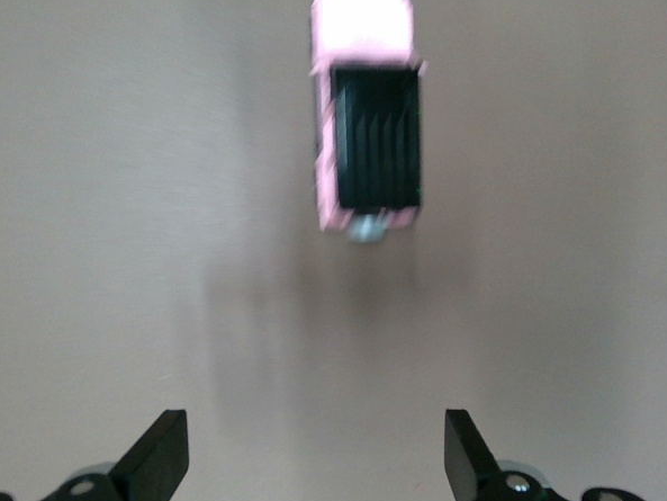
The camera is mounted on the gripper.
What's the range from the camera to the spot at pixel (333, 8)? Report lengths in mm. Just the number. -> 202
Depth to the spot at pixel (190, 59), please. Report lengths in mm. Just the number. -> 229
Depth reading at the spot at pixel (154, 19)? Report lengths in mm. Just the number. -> 225
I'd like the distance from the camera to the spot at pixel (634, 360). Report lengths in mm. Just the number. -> 281
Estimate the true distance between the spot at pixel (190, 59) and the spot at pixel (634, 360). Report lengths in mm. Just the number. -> 329
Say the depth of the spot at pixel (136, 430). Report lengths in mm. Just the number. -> 246
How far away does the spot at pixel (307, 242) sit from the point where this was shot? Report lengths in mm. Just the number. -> 246
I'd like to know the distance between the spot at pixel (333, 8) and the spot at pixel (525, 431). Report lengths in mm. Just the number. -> 272
